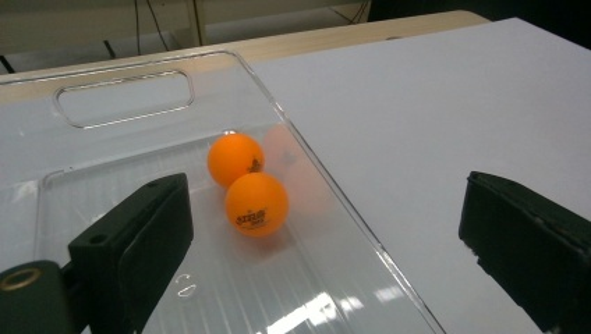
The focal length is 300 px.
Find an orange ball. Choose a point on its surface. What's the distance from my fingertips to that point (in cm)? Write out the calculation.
Where the fingertips would meet: at (321, 187), depth ~ 11.4 cm
Orange ball: at (257, 203), depth ~ 18.0 cm
Ahead = object depth - fingertip depth = 18.0 - 11.4 = 6.6 cm
Right of the fingertips ~ -3.3 cm
Down from the fingertips ~ 1.4 cm
Distance = sqrt(ahead**2 + right**2 + down**2) = sqrt(6.6**2 + (-3.3)**2 + 1.4**2) = 7.5 cm
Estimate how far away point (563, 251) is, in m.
0.060
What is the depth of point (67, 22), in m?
1.123
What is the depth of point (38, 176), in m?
0.225
